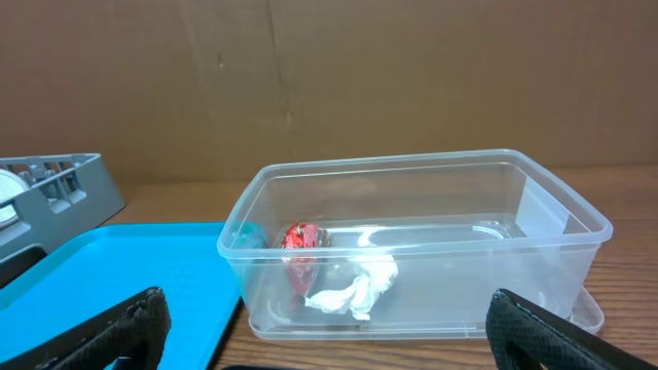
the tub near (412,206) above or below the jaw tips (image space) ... above
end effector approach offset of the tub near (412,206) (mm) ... 319
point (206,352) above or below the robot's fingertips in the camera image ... below
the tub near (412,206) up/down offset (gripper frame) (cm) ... 13.9 down
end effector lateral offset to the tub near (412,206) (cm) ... 11.2 to the right
